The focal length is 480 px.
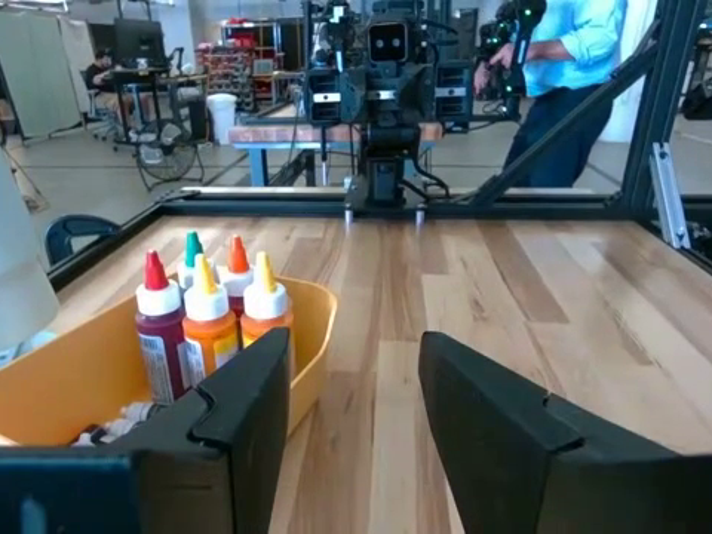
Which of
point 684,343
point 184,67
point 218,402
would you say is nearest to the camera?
point 218,402

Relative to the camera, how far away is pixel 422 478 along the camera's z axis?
11.28 inches

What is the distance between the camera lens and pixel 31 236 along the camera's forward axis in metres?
0.36

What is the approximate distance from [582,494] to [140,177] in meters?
3.75

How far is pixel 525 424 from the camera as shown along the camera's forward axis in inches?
2.64

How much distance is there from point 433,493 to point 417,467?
0.02 meters

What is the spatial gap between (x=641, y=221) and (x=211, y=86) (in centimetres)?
382.0

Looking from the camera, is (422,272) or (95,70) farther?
(95,70)

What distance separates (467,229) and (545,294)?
0.19 m

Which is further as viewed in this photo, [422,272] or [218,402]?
[422,272]

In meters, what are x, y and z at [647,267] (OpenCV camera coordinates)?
(0.309, 0.001, 0.532)

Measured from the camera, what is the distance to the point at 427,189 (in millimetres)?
809

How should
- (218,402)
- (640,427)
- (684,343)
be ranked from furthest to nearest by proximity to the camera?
(684,343) > (640,427) > (218,402)

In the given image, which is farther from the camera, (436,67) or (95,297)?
(436,67)

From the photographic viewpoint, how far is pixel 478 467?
0.08m

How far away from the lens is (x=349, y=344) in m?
0.41

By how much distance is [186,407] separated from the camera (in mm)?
66

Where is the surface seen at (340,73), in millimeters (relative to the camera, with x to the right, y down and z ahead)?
(-18, -213, 530)

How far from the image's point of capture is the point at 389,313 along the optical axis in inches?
18.11

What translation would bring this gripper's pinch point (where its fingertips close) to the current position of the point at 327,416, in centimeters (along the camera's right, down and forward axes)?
(-2.3, 8.4, 22.4)

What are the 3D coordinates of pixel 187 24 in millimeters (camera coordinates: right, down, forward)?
(-1380, -1984, 3827)

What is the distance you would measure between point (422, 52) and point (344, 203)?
0.809ft

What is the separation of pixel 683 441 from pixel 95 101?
436.7cm

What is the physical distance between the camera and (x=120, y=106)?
11.632 ft

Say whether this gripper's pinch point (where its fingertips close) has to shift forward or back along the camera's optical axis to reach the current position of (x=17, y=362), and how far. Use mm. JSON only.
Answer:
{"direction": "forward", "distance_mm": 156}

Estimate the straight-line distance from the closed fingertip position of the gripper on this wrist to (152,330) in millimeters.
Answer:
243

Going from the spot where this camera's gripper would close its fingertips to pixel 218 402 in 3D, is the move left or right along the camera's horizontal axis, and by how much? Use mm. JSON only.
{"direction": "left", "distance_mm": 22}
